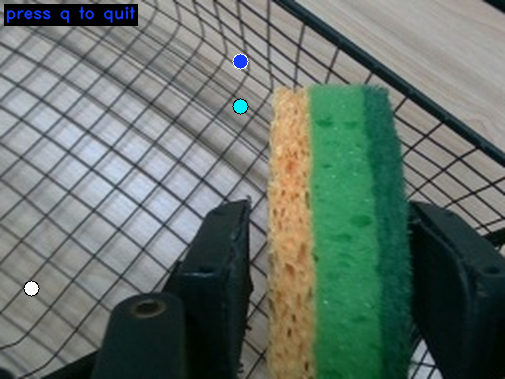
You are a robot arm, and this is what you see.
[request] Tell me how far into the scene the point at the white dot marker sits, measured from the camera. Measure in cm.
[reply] ~17.3 cm
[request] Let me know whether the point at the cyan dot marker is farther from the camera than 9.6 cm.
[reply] Yep
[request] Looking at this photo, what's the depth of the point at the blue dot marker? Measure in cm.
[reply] ~20.8 cm
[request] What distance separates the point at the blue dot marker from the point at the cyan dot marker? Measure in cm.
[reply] ~2.4 cm
